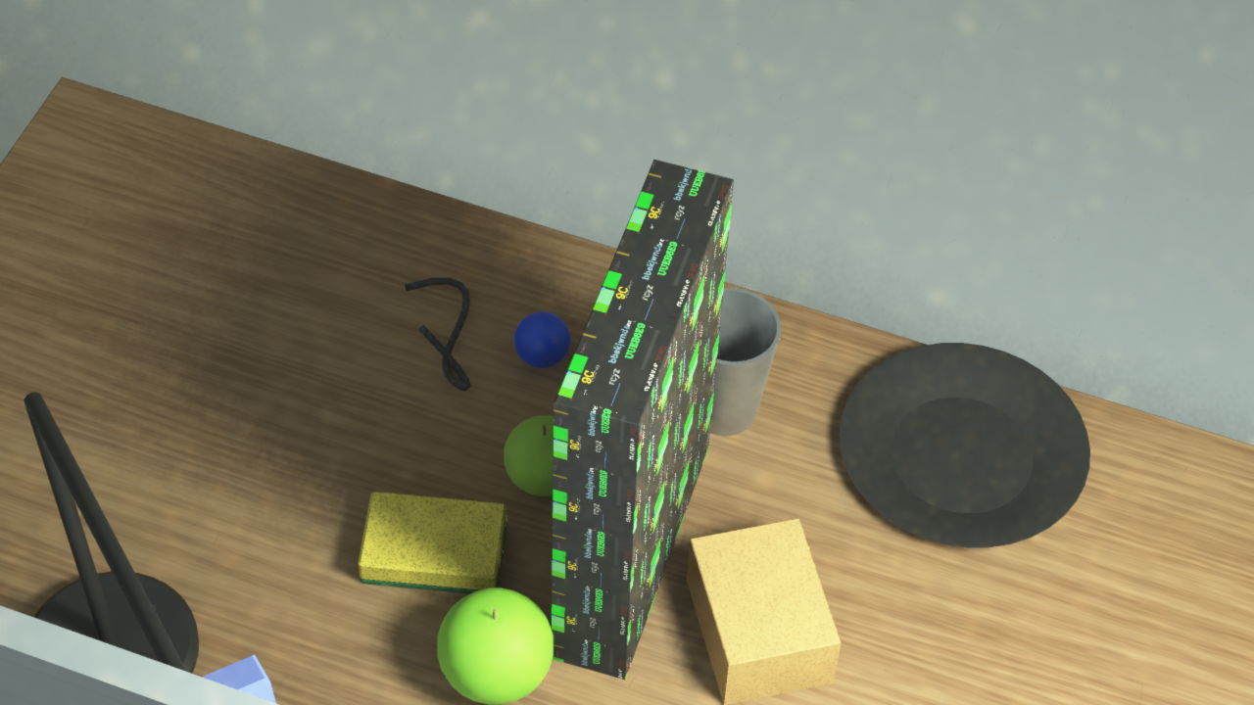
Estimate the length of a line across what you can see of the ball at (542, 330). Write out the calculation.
Actual size ≈ 4.2 cm
Opposite edges: (542, 311), (542, 367)
Apparent size = 367 − 311 = 56 px
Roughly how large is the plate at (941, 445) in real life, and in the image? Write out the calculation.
Actual size ≈ 18.5 cm
Opposite edges: (841, 445), (1088, 445)
Apparent size = 1088 − 841 = 247 px
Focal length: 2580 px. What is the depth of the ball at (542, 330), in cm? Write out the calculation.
Distance from the camera = focal length × actual size ÷ apparent size = 2580 × 4.2 ÷ 56 = 193.5 cm
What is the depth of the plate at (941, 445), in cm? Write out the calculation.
Distance from the camera = focal length × actual size ÷ apparent size = 2580 × 18.5 ÷ 247 = 193.2 cm
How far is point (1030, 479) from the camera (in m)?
1.92
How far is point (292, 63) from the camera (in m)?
2.98
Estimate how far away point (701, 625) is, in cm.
183.1
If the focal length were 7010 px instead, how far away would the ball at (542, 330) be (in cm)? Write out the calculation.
Distance from the camera = focal length × actual size ÷ apparent size = 7010 × 4.2 ÷ 56 = 525.8 cm
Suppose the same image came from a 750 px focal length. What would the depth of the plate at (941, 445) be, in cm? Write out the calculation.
Distance from the camera = focal length × actual size ÷ apparent size = 750 × 18.5 ÷ 247 = 56.2 cm
